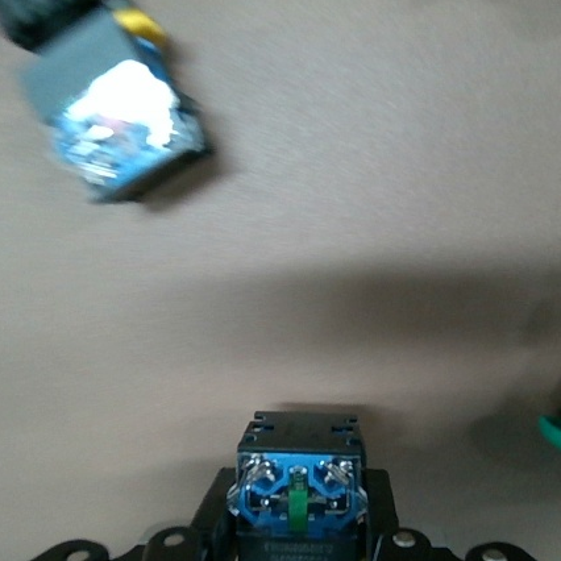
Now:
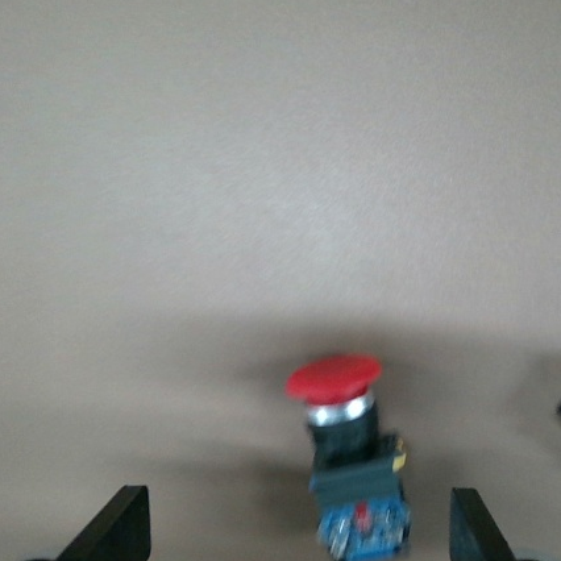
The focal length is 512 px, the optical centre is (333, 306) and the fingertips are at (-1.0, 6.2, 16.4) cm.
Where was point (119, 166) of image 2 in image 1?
out of view
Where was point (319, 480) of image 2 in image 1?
[31, 68]
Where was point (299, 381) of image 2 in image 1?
out of view
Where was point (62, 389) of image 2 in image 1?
out of view
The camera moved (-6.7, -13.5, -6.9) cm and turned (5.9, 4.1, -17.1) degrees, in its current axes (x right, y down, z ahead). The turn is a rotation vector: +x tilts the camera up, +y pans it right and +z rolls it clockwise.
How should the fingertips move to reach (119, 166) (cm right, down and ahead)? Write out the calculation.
In image 1: out of view, so can't triangulate
Depth by eye ≈ 21.8 cm
Right of the camera = (x - centre x) · depth / focal length = (119 - 333) · 21.8 / 512 = -9.1 cm
Down from the camera = (y - centre y) · depth / focal length = (166 - 306) · 21.8 / 512 = -6.0 cm
Offset = (right, down, depth) - fingertips = (-9.1, -6.0, 21.8) - (-1.0, 6.2, 16.4) = (-8.1, -12.2, 5.4) cm
Between the fingers? no
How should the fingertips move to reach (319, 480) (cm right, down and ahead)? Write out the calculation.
In image 1: (31, 68)
Lens distortion: small
Corrected for the turn = (31, 68) rotated by (-5.9, -4.1, 17.1) degrees = (73, 40)
Parallax in y = 40 - 480 = -440 px
Pixels from centre = 40 - 306 = -266 px
Depth = (focal length · move down - pixels from centre · move ahead) / parallax = (512 · (-13.5) - (-266) · (-6.9)) / (-440) = (-6912 - 1835.4) / (-440) = -8747.4 / (-440) = 19.9 cm
Right of the camera = (x - centre x) · depth / focal length = (319 - 333) · 19.9 / 512 = -0.5 cm
Down from the camera = (y - centre y) · depth / focal length = (480 - 306) · 19.9 / 512 = 6.8 cm
Offset = (right, down, depth) - fingertips = (-0.5, 6.8, 19.9) - (-1.0, 6.2, 16.4) = (0.5, 0.6, 3.5) cm
Between the fingers? no
